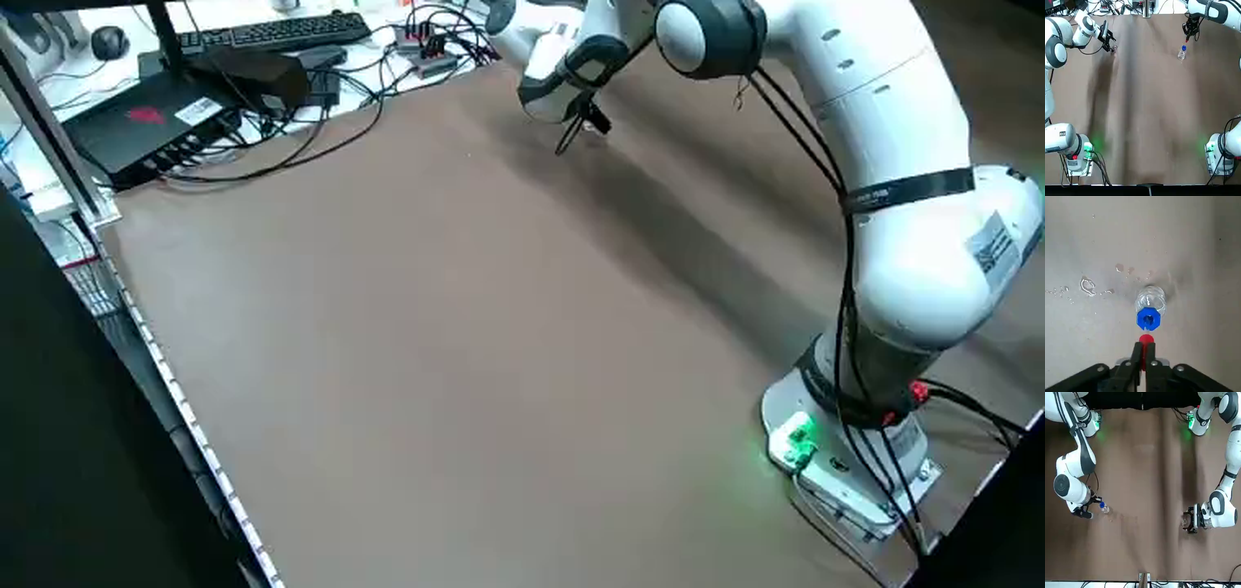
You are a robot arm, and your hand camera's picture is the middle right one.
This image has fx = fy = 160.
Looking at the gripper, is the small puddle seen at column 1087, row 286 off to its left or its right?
left

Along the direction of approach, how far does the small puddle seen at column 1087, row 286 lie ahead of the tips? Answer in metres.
0.184 m

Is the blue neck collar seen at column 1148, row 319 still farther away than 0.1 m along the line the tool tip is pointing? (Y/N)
N

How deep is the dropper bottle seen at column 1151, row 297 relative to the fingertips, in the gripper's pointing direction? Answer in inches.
4.7 in

